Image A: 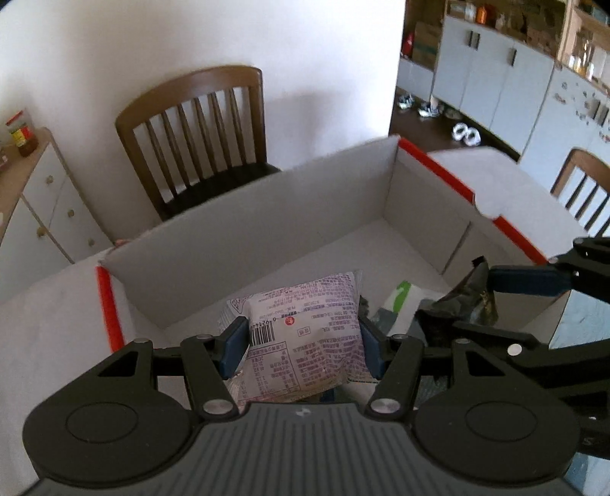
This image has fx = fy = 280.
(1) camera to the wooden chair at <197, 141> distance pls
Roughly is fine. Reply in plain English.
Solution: The z-distance from the camera to the wooden chair at <197, 141> is 82 cm.
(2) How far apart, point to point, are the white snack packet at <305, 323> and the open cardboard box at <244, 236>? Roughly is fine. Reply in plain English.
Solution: As the crow flies, the white snack packet at <305, 323> to the open cardboard box at <244, 236> is 12 cm.
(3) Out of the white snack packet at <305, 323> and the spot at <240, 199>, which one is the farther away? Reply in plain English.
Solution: Between the spot at <240, 199> and the white snack packet at <305, 323>, the one that lies farther from the camera is the spot at <240, 199>.
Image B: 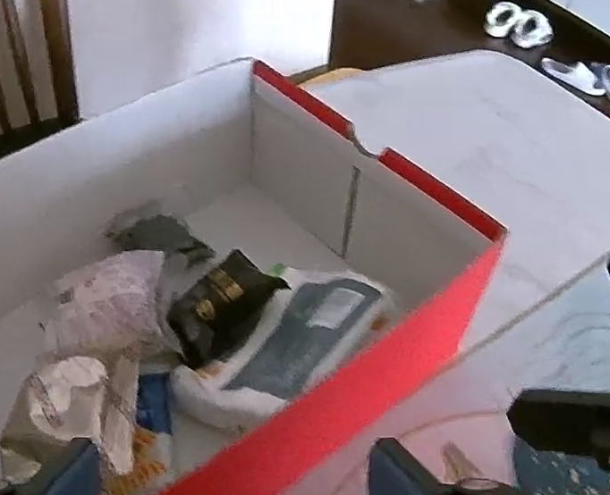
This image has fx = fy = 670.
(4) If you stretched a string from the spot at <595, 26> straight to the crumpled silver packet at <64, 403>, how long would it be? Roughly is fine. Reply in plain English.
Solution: The vector from the spot at <595, 26> to the crumpled silver packet at <64, 403> has a length of 236 cm.
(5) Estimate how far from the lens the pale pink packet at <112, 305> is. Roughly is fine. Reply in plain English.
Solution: The distance from the camera to the pale pink packet at <112, 305> is 36 cm.
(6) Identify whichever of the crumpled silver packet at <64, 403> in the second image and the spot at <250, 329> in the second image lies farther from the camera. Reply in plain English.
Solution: Of the pair the crumpled silver packet at <64, 403> in the second image and the spot at <250, 329> in the second image, the one farther out is the spot at <250, 329> in the second image.
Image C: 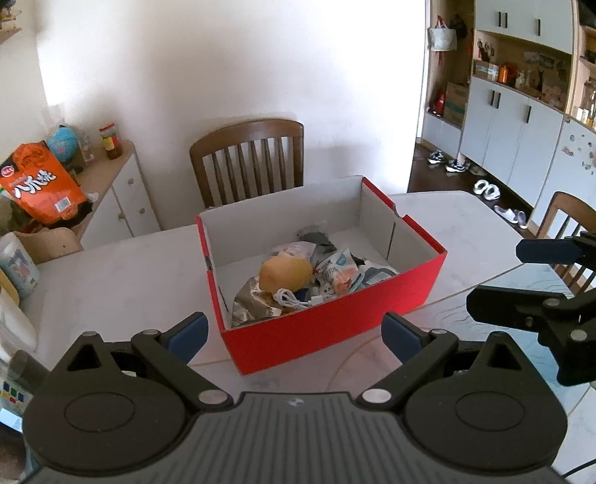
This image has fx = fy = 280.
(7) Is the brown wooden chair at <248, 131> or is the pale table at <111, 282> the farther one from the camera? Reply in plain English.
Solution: Of the brown wooden chair at <248, 131> and the pale table at <111, 282>, the one farther from the camera is the brown wooden chair.
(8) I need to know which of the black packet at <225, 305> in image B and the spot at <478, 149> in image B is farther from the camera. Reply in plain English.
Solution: When the black packet at <225, 305> in image B and the spot at <478, 149> in image B are compared by camera distance, the farther is the spot at <478, 149> in image B.
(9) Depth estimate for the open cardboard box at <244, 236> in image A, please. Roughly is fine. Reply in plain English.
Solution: The camera is separated from the open cardboard box at <244, 236> in image A by 23 cm.
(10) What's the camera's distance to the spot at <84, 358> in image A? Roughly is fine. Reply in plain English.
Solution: The spot at <84, 358> in image A is at a depth of 22 cm.
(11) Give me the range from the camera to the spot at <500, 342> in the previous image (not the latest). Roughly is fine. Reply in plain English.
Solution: From where the picture was taken, the spot at <500, 342> in the previous image (not the latest) is about 42 cm away.
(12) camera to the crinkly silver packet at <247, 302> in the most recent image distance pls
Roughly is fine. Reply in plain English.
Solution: The scene depth at the crinkly silver packet at <247, 302> in the most recent image is 35 cm.
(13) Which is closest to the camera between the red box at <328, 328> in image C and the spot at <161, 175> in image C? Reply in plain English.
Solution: Between the red box at <328, 328> in image C and the spot at <161, 175> in image C, the one more in the foreground is the red box at <328, 328> in image C.
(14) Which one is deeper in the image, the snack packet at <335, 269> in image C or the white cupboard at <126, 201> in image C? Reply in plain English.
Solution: Measured from the camera, the farther of the white cupboard at <126, 201> in image C and the snack packet at <335, 269> in image C is the white cupboard.
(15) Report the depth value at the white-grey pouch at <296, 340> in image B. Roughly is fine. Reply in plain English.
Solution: The range from the camera to the white-grey pouch at <296, 340> in image B is 35 cm.
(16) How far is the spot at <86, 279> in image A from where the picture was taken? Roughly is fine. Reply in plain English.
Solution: The estimated depth of the spot at <86, 279> in image A from the camera is 28 cm.
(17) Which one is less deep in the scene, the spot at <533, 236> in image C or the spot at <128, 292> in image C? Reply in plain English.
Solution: Of the spot at <128, 292> in image C and the spot at <533, 236> in image C, the one nearer the lens is the spot at <128, 292> in image C.
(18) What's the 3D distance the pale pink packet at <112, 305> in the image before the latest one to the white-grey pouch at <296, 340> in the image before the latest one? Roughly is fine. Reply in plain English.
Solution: The pale pink packet at <112, 305> in the image before the latest one and the white-grey pouch at <296, 340> in the image before the latest one sit about 10 cm from each other.
